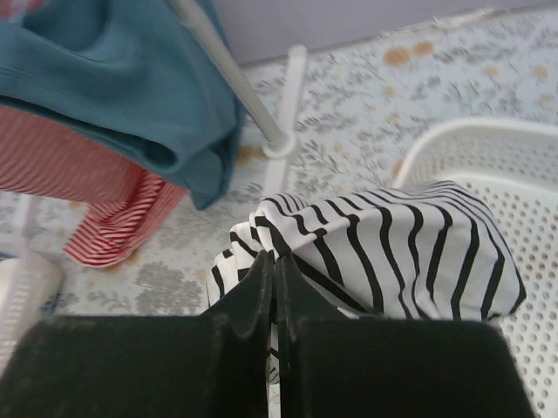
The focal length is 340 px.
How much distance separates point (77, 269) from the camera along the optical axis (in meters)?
0.608

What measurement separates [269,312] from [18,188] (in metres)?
0.483

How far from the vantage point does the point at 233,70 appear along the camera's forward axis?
38.2cm

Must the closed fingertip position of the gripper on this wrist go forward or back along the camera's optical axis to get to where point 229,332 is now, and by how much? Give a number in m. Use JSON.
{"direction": "back", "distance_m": 0.110}

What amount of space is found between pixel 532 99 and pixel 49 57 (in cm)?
54.3

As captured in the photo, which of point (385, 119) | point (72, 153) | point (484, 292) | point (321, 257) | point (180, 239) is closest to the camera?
point (321, 257)

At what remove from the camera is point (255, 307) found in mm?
83

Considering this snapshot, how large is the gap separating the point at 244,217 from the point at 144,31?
10.90 inches

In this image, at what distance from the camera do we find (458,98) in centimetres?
48.1

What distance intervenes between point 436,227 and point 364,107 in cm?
38.1

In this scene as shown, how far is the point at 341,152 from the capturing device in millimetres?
512

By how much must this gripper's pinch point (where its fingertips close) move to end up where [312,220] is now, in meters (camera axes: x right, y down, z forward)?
(0.017, -0.015, 0.014)

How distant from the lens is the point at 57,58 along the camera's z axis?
0.260 meters

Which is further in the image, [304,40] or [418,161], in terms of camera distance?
[304,40]

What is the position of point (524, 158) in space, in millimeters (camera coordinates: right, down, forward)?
(280, -63, 387)

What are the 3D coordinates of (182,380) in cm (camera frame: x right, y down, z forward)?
(-0.9, 1.5, 3.0)

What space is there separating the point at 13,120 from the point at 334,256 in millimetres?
428

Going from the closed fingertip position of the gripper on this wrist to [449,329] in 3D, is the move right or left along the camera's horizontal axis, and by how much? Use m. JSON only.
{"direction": "right", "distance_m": 0.018}

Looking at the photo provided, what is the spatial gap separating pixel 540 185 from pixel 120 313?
61.3 cm

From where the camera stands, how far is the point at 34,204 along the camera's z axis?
2.287ft

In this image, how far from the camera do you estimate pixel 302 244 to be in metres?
0.149

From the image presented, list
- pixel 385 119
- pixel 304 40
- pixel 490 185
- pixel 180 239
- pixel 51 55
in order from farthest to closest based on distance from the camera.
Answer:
pixel 304 40, pixel 180 239, pixel 385 119, pixel 490 185, pixel 51 55

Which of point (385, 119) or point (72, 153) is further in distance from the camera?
point (385, 119)

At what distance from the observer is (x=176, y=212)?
57.7 cm

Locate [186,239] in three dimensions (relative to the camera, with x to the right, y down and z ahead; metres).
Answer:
(-0.150, 0.042, 0.552)

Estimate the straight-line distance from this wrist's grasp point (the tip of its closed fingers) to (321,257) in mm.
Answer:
22

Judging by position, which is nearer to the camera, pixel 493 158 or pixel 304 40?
pixel 493 158
